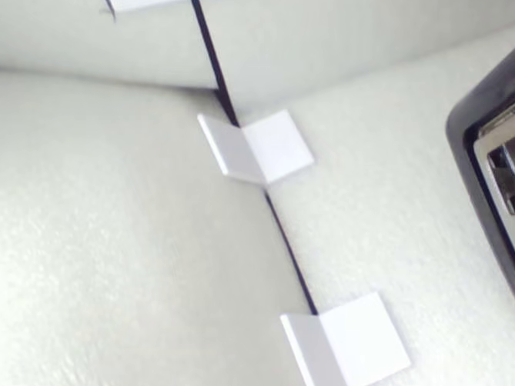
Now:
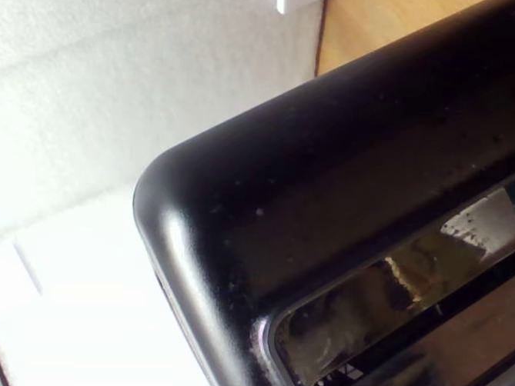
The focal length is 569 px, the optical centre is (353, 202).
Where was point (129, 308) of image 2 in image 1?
[400, 186]
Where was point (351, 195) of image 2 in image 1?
out of view
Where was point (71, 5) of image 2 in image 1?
out of view
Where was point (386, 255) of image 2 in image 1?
out of view
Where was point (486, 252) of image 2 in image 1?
out of view
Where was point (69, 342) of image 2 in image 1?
[343, 209]
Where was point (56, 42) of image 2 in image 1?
out of view
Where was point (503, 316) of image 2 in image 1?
out of view
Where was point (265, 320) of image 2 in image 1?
out of view
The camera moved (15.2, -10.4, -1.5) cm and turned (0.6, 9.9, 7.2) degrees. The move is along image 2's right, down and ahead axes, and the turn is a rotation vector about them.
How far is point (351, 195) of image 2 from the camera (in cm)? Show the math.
Same point in image 1: out of view, so can't triangulate
Depth by eye ≈ 18.9 cm
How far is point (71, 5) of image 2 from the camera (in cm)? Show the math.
Same point in image 1: out of view, so can't triangulate
Depth by eye ≈ 34.8 cm
